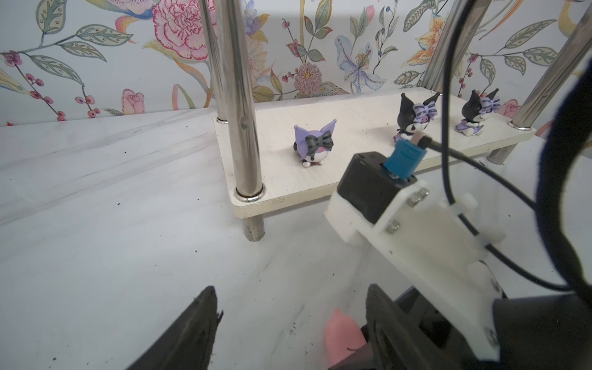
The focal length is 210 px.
From where the camera sits, does the point at (x=353, y=51) lie nearer than the point at (x=265, y=312)? True or false?
false

Please report the distance between the lens and the point at (x=528, y=27). Use millimetres. Roughly is fine. Digits only.
516

I'd like the distance from the camera to the point at (x=229, y=358). Use millimetres. Roughly is fine. Digits only.
163

how far between the point at (x=265, y=312) and the point at (x=353, y=51)
Use millimetres. Roughly is fine. Digits only.
676

is the point at (x=104, y=51) more distant from the lens than the point at (x=111, y=317)
True or false?
true

